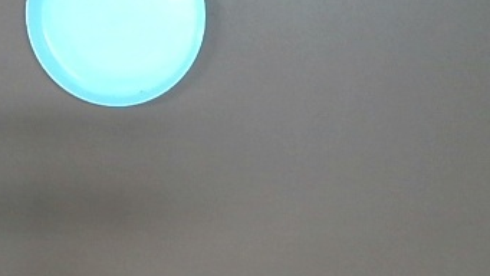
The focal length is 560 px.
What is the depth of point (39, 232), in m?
0.64
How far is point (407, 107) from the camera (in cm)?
59.8
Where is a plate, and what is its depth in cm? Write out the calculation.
Pixel: (115, 7)
Edges: (26, 14), (204, 14)
Size in pixels = 204 − 26 = 178 px
Actual size ≈ 18.3 cm
Distance = focal length × actual size ÷ size in pixels = 560 × 18.3 ÷ 178 = 57.6 cm
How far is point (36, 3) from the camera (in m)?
0.57
